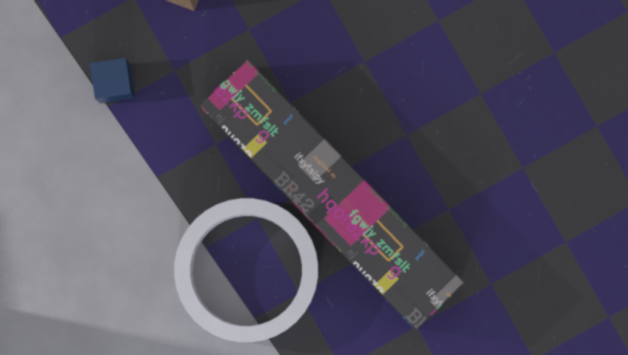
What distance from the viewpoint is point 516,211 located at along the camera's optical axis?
1024 mm

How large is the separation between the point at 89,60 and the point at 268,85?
133 millimetres

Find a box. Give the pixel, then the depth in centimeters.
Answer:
[331,194], 98.7 centimeters

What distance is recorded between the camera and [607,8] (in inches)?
40.77

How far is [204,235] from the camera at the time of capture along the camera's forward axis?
1012 mm

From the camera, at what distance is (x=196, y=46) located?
1033 millimetres

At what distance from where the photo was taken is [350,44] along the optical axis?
3.390ft

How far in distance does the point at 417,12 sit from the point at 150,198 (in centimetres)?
22.7

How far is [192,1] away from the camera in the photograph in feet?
3.313

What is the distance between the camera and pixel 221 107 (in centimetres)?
99.1

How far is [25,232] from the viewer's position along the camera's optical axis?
1022 mm

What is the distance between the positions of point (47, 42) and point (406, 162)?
264mm

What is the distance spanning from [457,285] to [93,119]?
0.908ft

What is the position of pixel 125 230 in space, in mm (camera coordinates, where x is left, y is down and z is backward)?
(130, 37, -1023)

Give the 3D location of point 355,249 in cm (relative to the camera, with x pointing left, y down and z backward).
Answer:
(-2.7, 4.8, -98.4)
